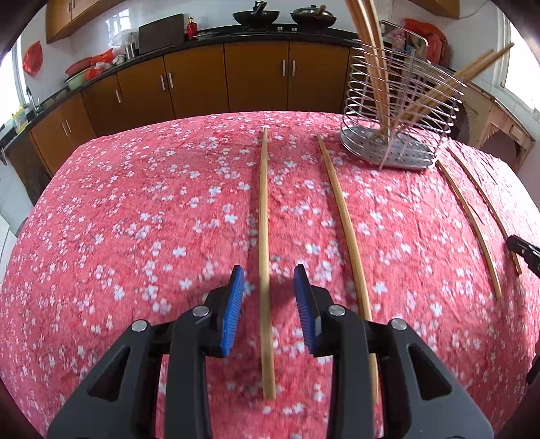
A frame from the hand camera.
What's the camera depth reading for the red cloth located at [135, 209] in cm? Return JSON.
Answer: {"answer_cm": 16.4}
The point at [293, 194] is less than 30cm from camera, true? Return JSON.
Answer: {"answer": true}
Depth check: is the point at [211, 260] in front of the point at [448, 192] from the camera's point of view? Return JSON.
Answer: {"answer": true}
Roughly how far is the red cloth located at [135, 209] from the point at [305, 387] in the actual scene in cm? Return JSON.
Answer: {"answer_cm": 19.2}
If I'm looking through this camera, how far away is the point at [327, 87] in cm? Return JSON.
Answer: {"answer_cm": 109.1}
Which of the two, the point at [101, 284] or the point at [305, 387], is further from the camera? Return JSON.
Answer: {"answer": "point at [101, 284]"}
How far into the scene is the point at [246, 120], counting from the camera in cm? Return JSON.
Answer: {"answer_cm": 26.9}
